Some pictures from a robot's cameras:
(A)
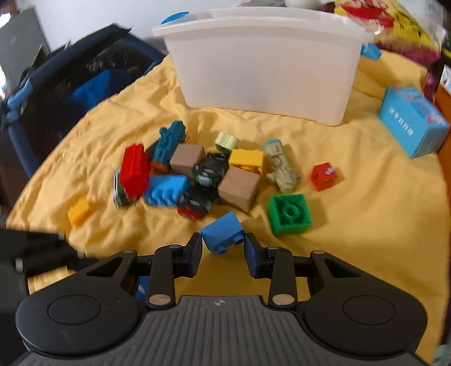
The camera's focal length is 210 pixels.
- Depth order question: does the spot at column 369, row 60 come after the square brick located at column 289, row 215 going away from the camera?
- yes
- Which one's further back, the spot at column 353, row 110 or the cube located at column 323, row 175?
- the spot at column 353, row 110
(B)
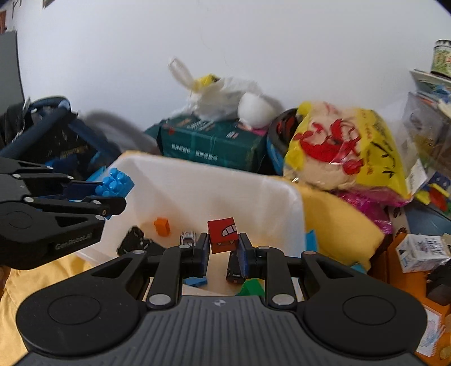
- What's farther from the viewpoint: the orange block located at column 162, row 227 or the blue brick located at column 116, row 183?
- the orange block
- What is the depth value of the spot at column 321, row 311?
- 0.048 meters
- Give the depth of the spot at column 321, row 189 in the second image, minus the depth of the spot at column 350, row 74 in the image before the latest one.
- 0.179 meters
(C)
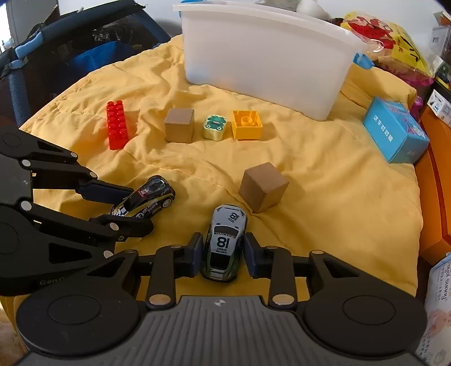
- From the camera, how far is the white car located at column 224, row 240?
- 0.137 meters
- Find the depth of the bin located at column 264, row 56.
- 0.237 meters
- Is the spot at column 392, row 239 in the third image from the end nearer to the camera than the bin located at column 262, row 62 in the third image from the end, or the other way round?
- the spot at column 392, row 239 in the third image from the end
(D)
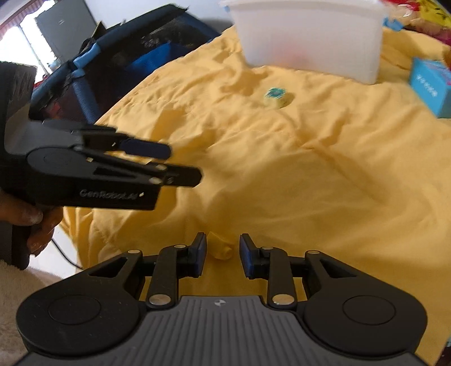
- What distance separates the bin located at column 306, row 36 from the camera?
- 0.238 meters
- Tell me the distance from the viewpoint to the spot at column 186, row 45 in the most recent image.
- 0.899 meters
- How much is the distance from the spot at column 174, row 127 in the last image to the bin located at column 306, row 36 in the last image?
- 0.247 meters
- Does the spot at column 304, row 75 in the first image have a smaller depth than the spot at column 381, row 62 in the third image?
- yes
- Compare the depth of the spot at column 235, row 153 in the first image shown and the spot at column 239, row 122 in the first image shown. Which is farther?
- the spot at column 239, row 122 in the first image shown
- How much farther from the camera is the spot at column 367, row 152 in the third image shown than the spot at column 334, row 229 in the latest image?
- 0.093 meters
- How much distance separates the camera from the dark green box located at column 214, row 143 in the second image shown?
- 0.477 meters
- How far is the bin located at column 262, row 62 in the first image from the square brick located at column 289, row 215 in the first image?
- 0.176 meters
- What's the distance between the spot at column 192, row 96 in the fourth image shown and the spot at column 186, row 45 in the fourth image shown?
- 0.846 meters
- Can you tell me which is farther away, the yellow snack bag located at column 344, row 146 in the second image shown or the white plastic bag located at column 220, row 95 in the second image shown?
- the white plastic bag
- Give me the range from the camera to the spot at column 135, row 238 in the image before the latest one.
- 0.159 meters
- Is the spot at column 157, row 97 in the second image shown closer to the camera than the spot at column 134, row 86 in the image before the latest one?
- no
